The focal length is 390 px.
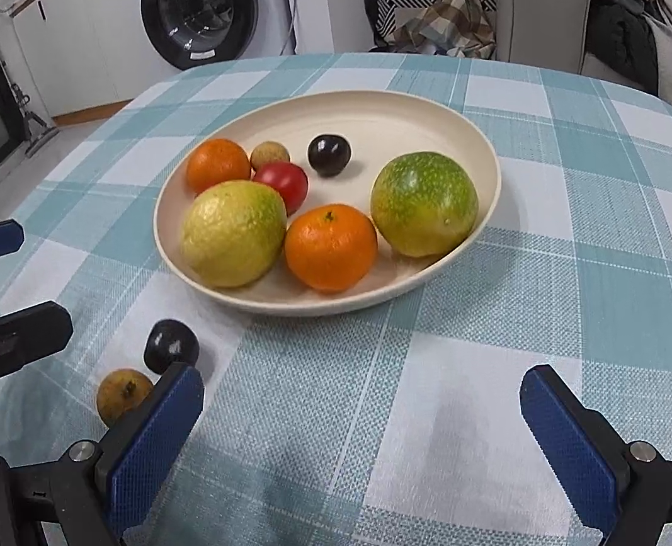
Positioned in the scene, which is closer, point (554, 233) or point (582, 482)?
point (582, 482)

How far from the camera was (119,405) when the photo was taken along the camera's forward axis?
5.19 inches

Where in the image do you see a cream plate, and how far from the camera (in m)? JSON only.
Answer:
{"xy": [376, 117], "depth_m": 0.264}

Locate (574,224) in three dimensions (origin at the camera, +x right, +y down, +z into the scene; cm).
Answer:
(13.5, -2.7, 18.8)

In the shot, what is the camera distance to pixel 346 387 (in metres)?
0.151

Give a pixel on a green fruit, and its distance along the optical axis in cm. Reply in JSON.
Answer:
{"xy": [423, 203], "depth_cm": 14.8}

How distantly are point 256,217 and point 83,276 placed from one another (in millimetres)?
151

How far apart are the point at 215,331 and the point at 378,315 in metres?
0.078

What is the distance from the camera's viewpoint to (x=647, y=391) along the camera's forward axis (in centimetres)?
12.1

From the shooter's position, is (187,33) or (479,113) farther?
(187,33)

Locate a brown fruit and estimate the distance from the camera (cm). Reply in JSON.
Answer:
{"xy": [124, 395], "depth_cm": 13.4}

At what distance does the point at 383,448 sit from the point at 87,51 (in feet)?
6.745

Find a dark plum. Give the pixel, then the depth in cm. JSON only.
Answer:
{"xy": [171, 345], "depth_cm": 15.2}

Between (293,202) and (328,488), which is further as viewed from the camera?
(293,202)

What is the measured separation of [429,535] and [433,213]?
0.121 meters

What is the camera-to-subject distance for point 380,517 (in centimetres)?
11.5

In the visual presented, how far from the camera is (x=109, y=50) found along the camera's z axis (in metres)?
1.318

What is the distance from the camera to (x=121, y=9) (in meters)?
1.132

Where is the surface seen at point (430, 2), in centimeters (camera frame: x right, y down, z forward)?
(35.9, -108.1, 123.3)

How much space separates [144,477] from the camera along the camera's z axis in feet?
0.241

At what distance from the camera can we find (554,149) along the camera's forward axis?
0.774 ft
